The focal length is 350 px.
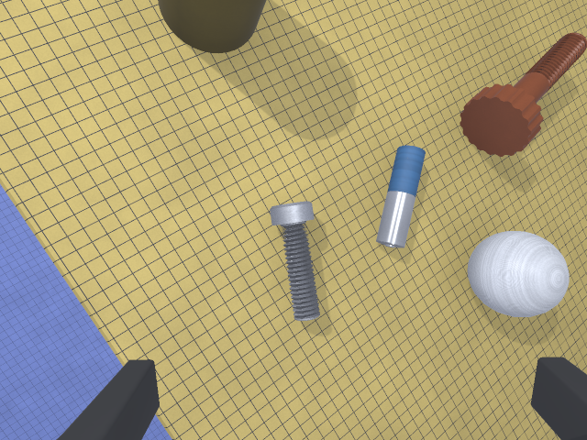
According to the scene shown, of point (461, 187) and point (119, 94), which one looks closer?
point (119, 94)

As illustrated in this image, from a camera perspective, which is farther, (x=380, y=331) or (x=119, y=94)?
(x=380, y=331)

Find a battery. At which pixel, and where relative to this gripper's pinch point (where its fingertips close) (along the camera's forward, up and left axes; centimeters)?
(401, 196), offset (13.4, 5.5, -5.6)

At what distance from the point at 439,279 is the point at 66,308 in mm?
1004

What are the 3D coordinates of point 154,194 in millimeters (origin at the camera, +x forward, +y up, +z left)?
(192, 14, 76)

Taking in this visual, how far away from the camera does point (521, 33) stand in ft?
0.918

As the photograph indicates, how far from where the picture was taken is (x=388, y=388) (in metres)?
0.233

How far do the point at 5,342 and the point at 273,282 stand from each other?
1.026 m

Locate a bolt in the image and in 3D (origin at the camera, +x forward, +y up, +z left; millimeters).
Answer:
(298, 257), at (198, -21, -3)

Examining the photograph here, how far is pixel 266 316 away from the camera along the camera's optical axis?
209mm

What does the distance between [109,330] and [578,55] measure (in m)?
0.358

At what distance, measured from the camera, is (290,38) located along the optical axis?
219mm

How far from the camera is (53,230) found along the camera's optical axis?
177mm

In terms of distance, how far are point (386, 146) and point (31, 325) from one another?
3.448 ft

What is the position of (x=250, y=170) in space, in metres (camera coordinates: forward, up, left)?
(0.209, 0.030, 0.025)

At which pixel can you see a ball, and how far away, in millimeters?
(518, 274), 208 millimeters

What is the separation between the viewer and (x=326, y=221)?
0.223m

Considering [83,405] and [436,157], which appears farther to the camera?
[83,405]

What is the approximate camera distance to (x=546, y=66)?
0.805ft

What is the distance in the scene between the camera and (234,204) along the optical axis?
20.5 centimetres
